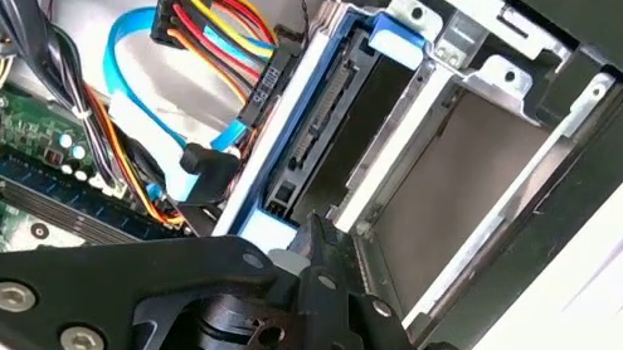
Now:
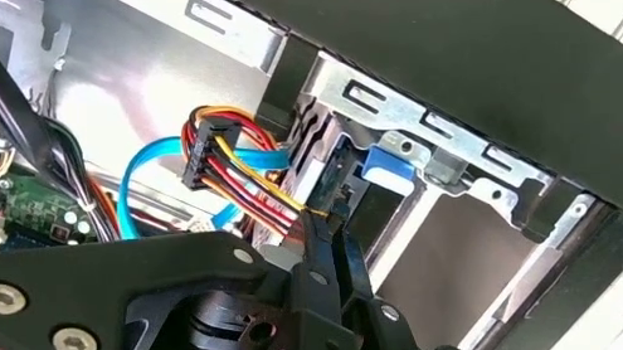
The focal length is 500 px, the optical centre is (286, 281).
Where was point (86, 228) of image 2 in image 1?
[81, 153]
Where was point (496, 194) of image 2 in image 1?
[509, 76]
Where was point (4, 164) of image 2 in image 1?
[0, 75]
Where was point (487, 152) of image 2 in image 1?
[503, 15]
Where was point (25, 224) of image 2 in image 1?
[19, 148]
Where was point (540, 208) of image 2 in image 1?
[555, 90]
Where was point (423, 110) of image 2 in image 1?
out of view
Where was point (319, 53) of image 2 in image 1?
out of view
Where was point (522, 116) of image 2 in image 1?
out of view
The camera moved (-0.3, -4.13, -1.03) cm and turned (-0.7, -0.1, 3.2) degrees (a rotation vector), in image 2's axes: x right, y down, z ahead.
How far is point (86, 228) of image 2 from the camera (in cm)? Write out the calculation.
Same point in image 1: (81, 153)
Lens distortion: small
Corrected for the turn = (81, 153) rotated by (0.7, 0.1, -3.2) degrees = (74, 158)
Parallax in y = 158 - 228 = -70 px
Pixels from centre = 158 - 281 = -123 px
Depth = (focal length * move down - pixels from centre * move ahead) / parallax = (500 * (-4.13) - (-123) * (-1.03)) / (-70) = (-2065 - 126.69) / (-70) = -2191.69 / (-70) = 31.3 cm
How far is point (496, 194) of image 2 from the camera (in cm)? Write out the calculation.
Same point in image 1: (509, 76)
Lens distortion: small
Corrected for the turn = (509, 76) rotated by (0.7, 0.1, -3.2) degrees = (499, 56)
Parallax in y = 56 - 194 = -138 px
Pixels from centre = 56 - 281 = -225 px
Depth = (focal length * move down - pixels from centre * move ahead) / parallax = (500 * (-4.13) - (-225) * (-1.03)) / (-138) = (-2065 - 231.75) / (-138) = -2296.75 / (-138) = 16.6 cm
